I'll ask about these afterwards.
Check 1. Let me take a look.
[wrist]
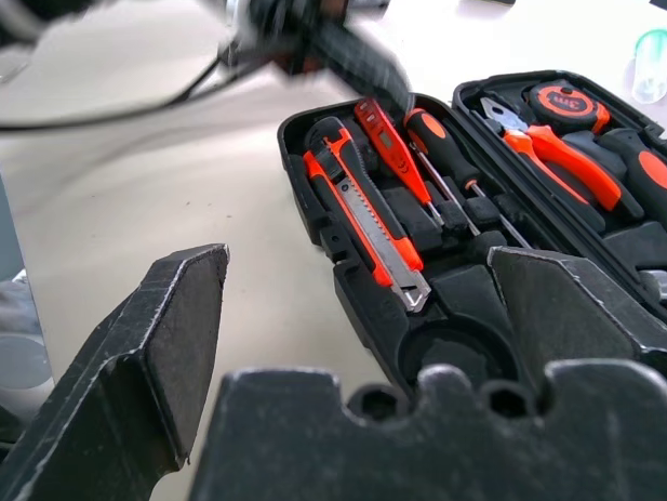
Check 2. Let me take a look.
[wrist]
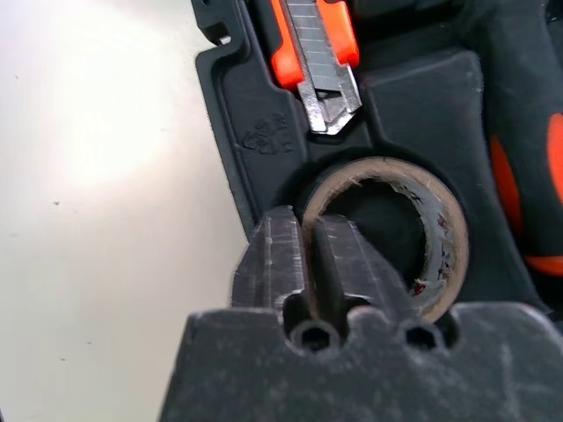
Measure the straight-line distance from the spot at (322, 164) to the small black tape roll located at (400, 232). 3.2 cm
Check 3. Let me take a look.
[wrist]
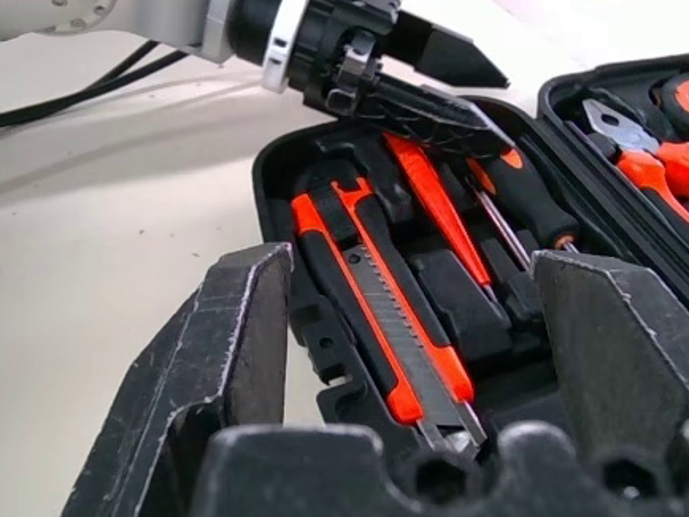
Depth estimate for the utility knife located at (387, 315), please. 23.6 cm
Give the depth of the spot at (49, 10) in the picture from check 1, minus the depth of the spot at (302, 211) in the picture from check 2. 14.6 cm
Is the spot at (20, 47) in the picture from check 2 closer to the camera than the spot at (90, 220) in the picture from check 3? yes
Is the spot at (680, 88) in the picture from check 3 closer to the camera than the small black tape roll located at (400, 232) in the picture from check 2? no
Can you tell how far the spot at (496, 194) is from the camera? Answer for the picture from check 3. 28.0 cm
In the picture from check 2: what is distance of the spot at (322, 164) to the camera 11.1 cm
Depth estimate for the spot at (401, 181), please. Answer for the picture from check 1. 28.5 cm
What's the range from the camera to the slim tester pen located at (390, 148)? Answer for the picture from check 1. 29.1 cm
